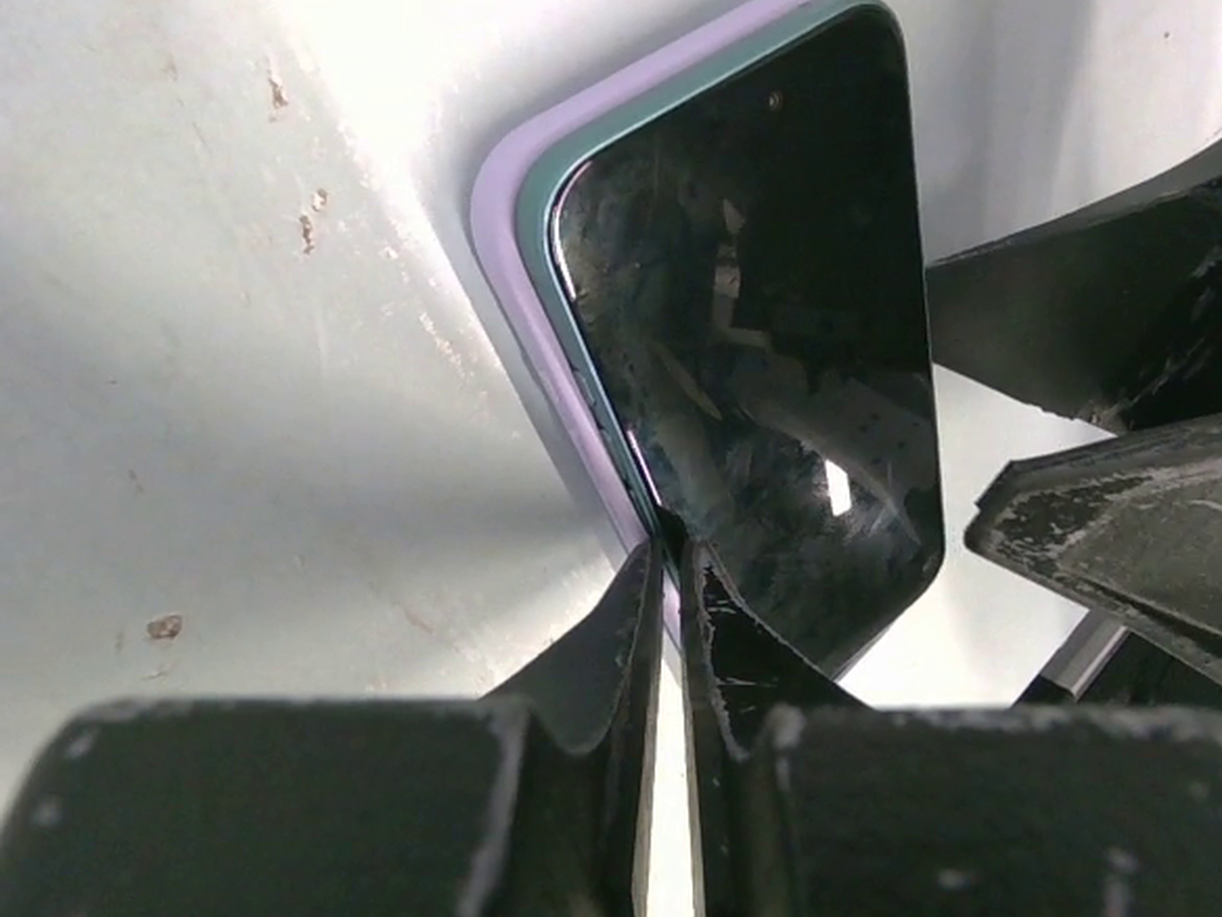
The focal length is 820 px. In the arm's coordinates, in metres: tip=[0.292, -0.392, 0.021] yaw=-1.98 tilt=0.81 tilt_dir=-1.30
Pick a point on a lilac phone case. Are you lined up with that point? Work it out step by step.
Lilac phone case: pixel (524, 147)
Where the gripper would land, going straight down: (628, 536)
Gap right in the image ≈ -0.022 m
Gap up in the image ≈ 0.070 m
Image right, in the arm's axes = (cos(yaw), sin(yaw)) = (cos(-1.98), sin(-1.98)) = (-0.398, -0.917)
Image up, in the arm's axes = (-sin(yaw), cos(yaw)) = (0.917, -0.398)
Move = gap right * image right + gap up * image up = -0.022 * (-0.398, -0.917) + 0.070 * (0.917, -0.398) = (0.073, -0.008) m
Target = tip + move = (0.292, -0.392) + (0.073, -0.008) = (0.365, -0.400) m
Distance to move = sqrt(0.073^2 + (-0.008)^2) = 0.073 m
Lined up (within 0.02 m)? 0.073 >= 0.02, so no
